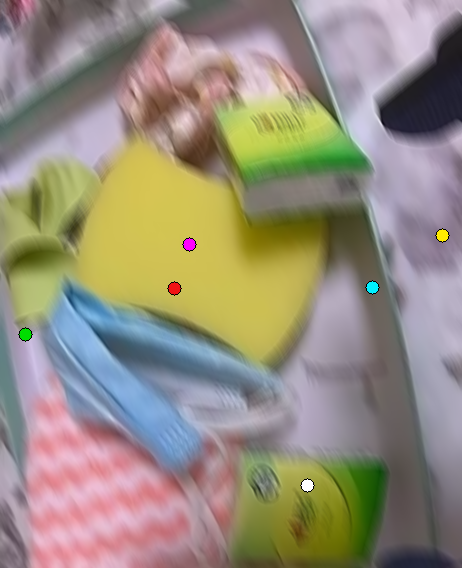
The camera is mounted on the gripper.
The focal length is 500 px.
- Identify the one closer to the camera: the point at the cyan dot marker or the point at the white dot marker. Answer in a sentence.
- The point at the white dot marker is nearer the lens.
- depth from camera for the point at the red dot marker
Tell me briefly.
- Looks like 19.5 cm.
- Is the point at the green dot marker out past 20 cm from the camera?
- yes
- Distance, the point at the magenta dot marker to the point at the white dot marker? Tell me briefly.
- About 10.6 cm, straight-line.
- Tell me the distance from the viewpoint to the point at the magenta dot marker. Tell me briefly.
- 19.4 cm.
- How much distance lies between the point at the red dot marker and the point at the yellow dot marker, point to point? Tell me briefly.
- Best guess: 11.5 cm.
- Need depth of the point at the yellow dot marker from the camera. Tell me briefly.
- 20.0 cm, roughly.
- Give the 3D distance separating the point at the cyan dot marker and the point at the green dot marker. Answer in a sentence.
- It comes to 21.7 cm.
